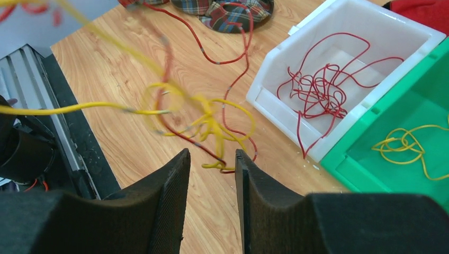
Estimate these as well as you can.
(1) The white bin at (400,38) sideways from the fingers: how far (m)? Number only. Use signs: + is right.
Solution: 0.209
(2) How close are the fingertips to the plaid cloth at (215,16), distance-wise (m)? Number only.
Solution: 0.328
(3) Report the depth value at the white bin at (400,38). Give it in m. Number only.
Solution: 0.258
